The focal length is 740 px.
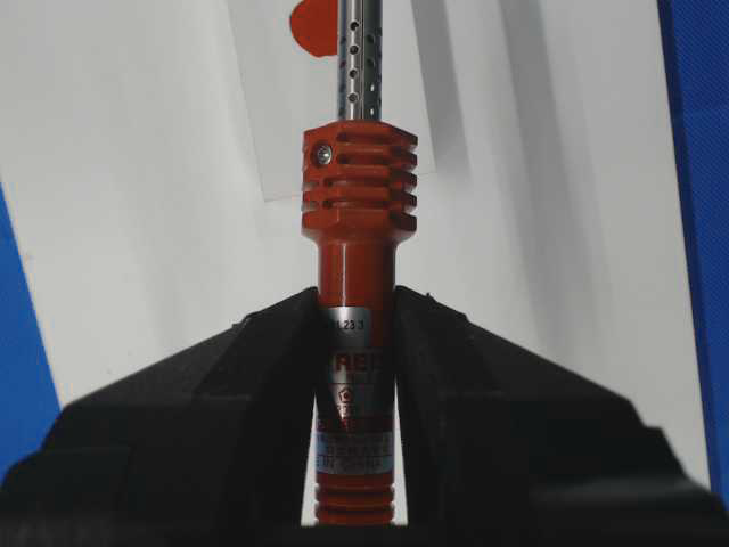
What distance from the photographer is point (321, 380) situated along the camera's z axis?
0.484 ft

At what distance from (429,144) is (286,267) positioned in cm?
6.3

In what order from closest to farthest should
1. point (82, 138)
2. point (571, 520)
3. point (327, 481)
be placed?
point (571, 520) < point (327, 481) < point (82, 138)

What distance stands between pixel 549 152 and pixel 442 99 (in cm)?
4.0

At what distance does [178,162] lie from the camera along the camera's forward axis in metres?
0.24

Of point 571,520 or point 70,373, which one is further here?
point 70,373

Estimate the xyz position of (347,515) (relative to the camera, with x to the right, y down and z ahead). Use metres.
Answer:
(-0.002, 0.045, 0.143)

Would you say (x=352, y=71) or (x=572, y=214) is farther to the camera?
(x=572, y=214)

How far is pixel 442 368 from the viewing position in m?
0.10

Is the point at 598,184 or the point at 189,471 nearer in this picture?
the point at 189,471

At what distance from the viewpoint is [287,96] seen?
222 millimetres

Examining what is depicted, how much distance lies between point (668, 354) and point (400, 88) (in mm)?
130

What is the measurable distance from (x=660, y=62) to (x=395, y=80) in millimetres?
90

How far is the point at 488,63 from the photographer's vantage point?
0.24 m

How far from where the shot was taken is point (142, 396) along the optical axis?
3.24 inches

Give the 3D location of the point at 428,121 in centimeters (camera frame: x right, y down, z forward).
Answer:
(2.3, -5.3, 24.2)

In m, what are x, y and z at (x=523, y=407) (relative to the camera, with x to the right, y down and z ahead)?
(0.017, 0.013, 0.077)

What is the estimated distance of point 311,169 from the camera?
0.15 metres

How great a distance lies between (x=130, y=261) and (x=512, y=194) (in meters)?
0.13

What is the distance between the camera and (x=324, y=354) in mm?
148

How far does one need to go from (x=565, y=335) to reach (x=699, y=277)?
0.162 ft

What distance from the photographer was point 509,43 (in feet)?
0.79

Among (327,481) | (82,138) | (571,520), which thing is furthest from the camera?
(82,138)
